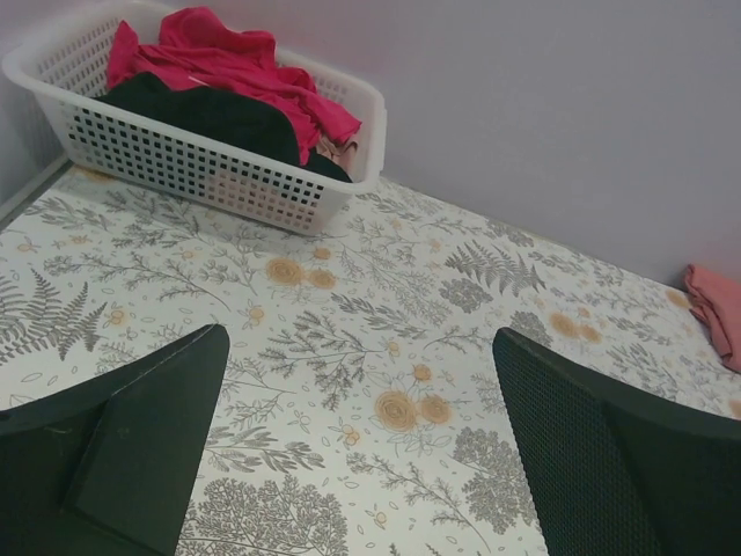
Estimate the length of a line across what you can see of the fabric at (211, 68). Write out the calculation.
Actual size ~ 29.9 cm
Opposite edges: (117, 32), (359, 126)
Size in the image = sqrt((359 - 117)**2 + (126 - 32)**2) = 260 px
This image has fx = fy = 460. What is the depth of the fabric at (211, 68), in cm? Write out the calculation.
Distance from the camera = focal length * actual size / size in the image = 460 * 29.9 / 260 = 52.9 cm
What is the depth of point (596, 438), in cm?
8.4
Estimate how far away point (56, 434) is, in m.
0.068
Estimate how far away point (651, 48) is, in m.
0.546
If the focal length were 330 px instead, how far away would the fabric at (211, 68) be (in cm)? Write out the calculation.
Distance from the camera = focal length * actual size / size in the image = 330 * 29.9 / 260 = 38.0 cm
